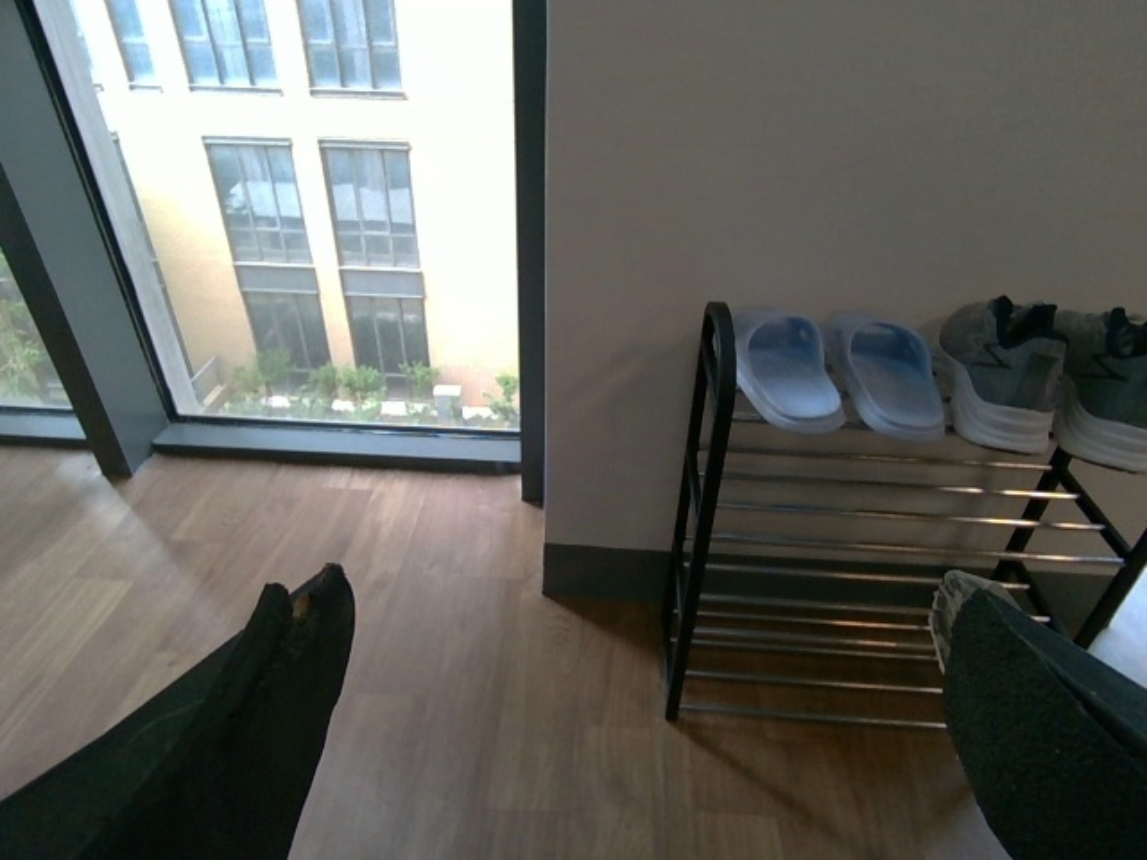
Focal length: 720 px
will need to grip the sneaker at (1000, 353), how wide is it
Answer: That'd be about 11.4 cm.
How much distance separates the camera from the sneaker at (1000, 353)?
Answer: 65.4 cm, roughly.
